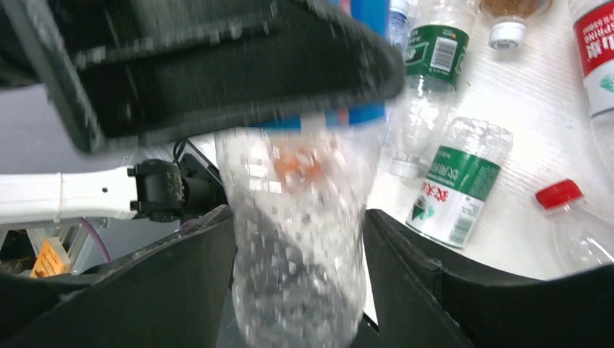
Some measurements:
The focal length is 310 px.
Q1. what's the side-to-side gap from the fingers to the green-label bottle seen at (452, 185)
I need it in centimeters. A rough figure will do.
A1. Roughly 15cm right.

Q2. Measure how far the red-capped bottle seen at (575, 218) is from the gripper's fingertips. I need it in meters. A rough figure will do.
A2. Distance is 0.30m.

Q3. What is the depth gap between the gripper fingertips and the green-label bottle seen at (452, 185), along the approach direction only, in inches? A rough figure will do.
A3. Close to 4in.

